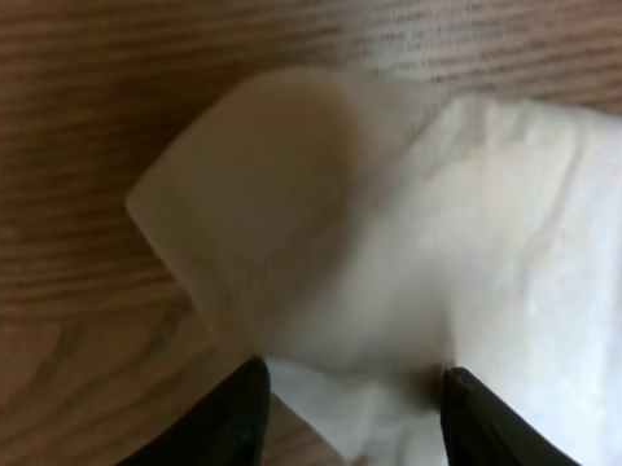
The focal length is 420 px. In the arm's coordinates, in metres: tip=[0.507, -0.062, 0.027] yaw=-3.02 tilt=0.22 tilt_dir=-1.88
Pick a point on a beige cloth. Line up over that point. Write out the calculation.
Beige cloth: at (399, 227)
Going straight down, the gripper lands at: (350, 346)
Offset right in the image ≈ 0.013 m
Offset up in the image ≈ 0.031 m
Image right, in the arm's axes = (cos(yaw), sin(yaw)) = (cos(-3.02), sin(-3.02)) = (-0.993, -0.121)
Image up, in the arm's axes = (-sin(yaw), cos(yaw)) = (0.121, -0.993)
Move = offset right × image right + offset up × image up = 0.013 × (-0.993, -0.121) + 0.031 × (0.121, -0.993) = (-0.009, -0.032) m
New position = tip + move = (0.507, -0.062) + (-0.009, -0.032) = (0.498, -0.094) m
Length of the move = √((-0.009)² + (-0.032)²) = 0.033 m
Lined up already (within 0.02 m)? 0.033 ≥ 0.02, so no
